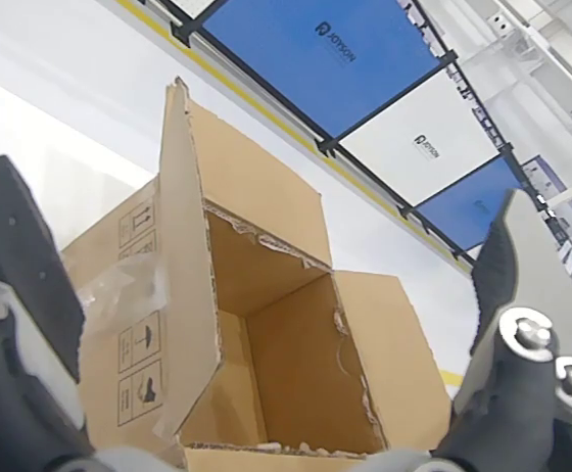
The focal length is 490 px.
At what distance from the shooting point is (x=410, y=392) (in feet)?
2.01

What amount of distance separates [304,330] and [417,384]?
0.15 metres

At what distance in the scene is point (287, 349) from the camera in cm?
65.7

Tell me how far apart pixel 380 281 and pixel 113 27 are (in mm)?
1922

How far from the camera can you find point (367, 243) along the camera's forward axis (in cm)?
329.3

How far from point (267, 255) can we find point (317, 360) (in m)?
0.14

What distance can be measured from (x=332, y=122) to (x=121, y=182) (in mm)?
2854

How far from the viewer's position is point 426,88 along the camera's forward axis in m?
3.27

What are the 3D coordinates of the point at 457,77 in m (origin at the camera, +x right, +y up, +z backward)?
(1.162, 1.073, -3.255)

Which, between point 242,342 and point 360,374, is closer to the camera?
point 360,374

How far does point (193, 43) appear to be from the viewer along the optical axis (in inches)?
103.64

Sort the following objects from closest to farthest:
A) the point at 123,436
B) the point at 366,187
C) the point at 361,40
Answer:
the point at 123,436
the point at 361,40
the point at 366,187

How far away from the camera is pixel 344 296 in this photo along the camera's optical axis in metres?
0.64

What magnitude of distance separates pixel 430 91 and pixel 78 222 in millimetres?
3174

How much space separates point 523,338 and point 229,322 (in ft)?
2.06

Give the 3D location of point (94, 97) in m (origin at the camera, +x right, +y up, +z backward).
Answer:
(-0.710, 0.510, -1.725)

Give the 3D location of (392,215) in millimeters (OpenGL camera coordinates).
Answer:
(871, 175, -4048)

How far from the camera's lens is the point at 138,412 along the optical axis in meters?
0.35

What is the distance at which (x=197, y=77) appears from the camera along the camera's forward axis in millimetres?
2491

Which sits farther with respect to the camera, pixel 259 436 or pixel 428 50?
pixel 428 50

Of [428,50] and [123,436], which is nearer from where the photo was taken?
[123,436]

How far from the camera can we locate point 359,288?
666mm

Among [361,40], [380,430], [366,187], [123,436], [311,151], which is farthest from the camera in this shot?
[366,187]
